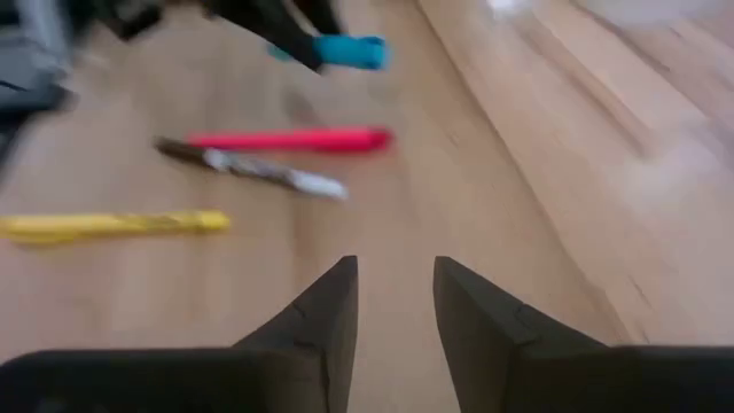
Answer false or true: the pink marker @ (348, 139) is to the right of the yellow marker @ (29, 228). true
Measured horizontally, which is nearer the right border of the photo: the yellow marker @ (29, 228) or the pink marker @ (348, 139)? the pink marker
